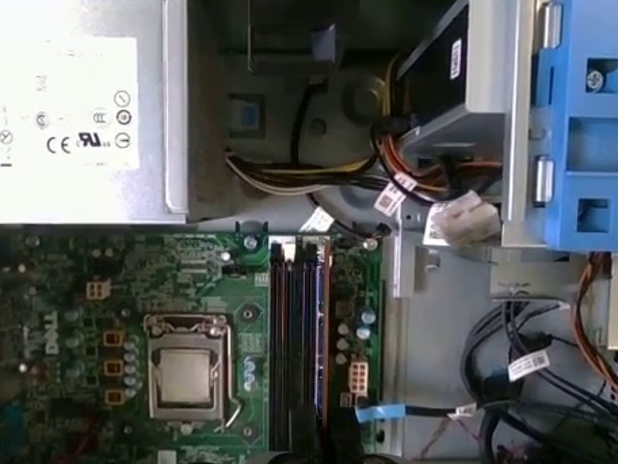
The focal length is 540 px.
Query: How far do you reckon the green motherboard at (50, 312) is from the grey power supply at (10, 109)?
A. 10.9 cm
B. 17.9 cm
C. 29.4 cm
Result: B
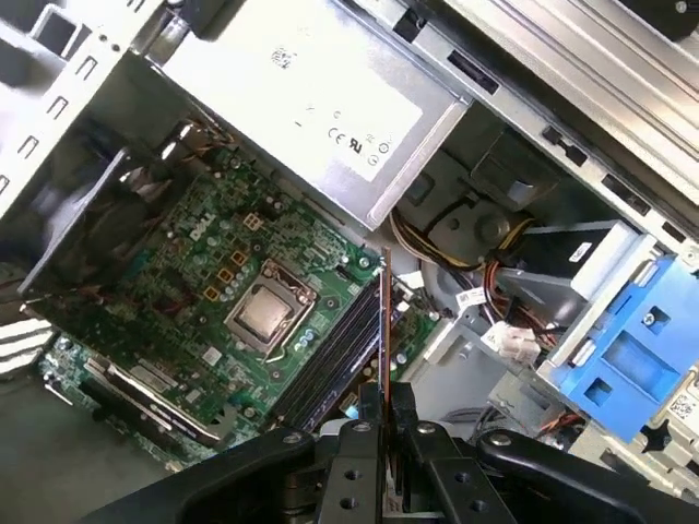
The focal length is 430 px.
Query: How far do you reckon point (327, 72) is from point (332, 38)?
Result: 1.6 cm
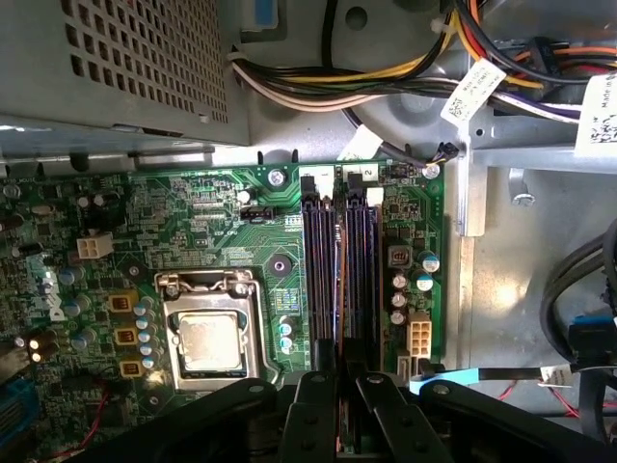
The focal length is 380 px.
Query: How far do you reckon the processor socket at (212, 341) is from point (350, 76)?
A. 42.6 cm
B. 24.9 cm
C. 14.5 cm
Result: C
